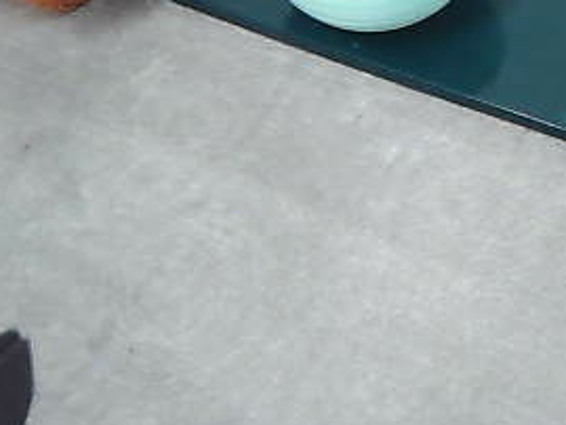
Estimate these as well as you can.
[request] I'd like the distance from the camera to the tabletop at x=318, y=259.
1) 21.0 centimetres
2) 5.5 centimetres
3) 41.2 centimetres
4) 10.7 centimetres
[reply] 3
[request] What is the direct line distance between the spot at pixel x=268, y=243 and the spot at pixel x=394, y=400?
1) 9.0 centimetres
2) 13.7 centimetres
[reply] 1
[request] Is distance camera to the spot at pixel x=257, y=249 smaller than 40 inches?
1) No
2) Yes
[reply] 2
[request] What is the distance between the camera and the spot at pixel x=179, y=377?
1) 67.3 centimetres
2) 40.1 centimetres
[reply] 2
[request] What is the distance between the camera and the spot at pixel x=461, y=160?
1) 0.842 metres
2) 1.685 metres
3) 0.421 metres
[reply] 3
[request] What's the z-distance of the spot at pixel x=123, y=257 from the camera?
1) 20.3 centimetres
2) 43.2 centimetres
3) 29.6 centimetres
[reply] 2
